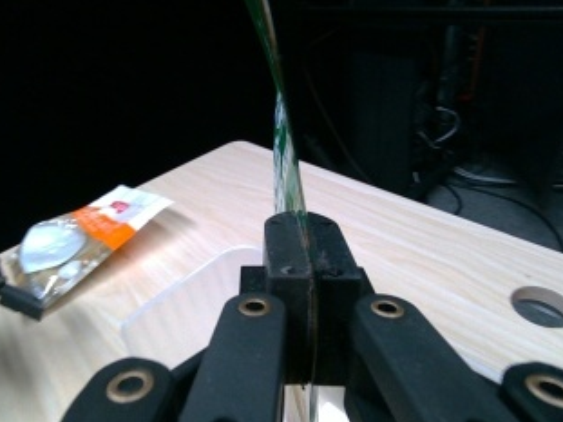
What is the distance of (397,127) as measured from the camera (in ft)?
4.678

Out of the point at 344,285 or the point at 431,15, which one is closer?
the point at 344,285

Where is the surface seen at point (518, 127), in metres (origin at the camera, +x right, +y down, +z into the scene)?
(0.860, -0.303, 1.478)

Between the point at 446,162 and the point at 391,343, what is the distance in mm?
1764

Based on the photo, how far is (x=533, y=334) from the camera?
34.3cm

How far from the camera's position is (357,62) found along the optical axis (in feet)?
4.532

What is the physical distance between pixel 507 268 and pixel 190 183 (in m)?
0.447

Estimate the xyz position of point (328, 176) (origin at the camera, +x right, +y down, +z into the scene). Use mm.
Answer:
(70, -52, 600)

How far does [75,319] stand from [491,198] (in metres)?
1.631

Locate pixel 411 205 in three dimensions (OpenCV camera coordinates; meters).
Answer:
(0.166, -0.007, 0.515)

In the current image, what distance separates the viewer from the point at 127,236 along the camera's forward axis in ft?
1.544

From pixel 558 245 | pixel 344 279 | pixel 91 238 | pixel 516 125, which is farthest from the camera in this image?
pixel 516 125

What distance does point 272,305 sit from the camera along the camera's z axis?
0.070m

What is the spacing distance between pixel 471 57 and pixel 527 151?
0.488 meters

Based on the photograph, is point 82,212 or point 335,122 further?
point 335,122

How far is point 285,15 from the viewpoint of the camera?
1.295m

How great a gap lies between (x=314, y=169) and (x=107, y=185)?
0.654 m

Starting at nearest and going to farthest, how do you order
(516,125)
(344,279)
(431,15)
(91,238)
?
(344,279) → (91,238) → (431,15) → (516,125)

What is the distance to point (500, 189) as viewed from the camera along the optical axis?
1.670 meters

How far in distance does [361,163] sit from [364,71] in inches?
14.22

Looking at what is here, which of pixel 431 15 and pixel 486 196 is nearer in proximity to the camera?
pixel 431 15

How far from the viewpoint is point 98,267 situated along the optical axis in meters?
0.480

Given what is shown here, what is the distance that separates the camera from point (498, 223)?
4.914 ft
